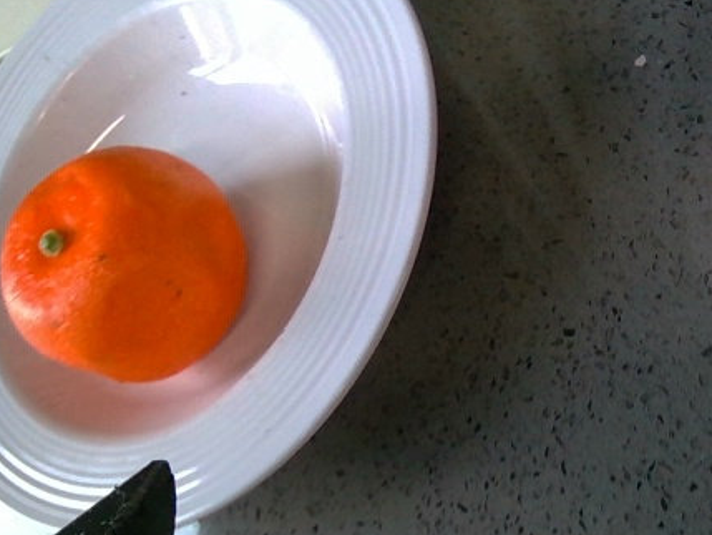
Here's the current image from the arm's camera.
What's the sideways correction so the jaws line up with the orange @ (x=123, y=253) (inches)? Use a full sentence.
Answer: To line the gripper up with the orange @ (x=123, y=253), it needs to move 3.3 in left.
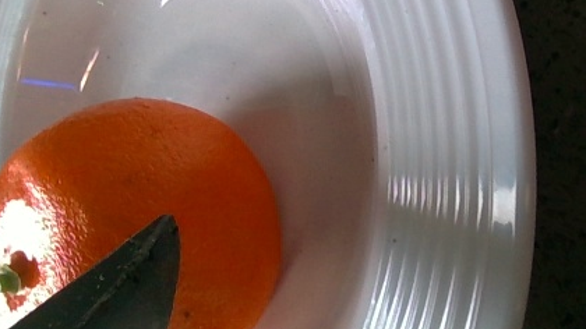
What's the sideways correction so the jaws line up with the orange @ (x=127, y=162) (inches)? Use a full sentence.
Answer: To line the gripper up with the orange @ (x=127, y=162), it needs to move 2.3 in left.
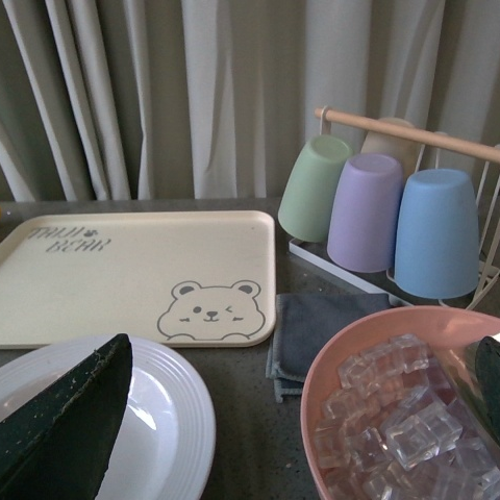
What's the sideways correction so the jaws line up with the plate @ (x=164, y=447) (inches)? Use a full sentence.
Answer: To line the gripper up with the plate @ (x=164, y=447), it needs to move 3.5 in left.
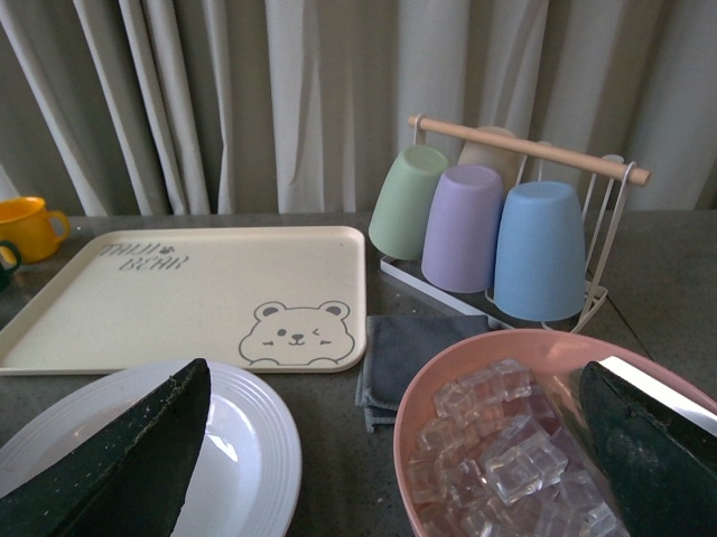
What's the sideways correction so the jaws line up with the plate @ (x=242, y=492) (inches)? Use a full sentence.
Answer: To line the gripper up with the plate @ (x=242, y=492), it needs to move 3.5 in left.
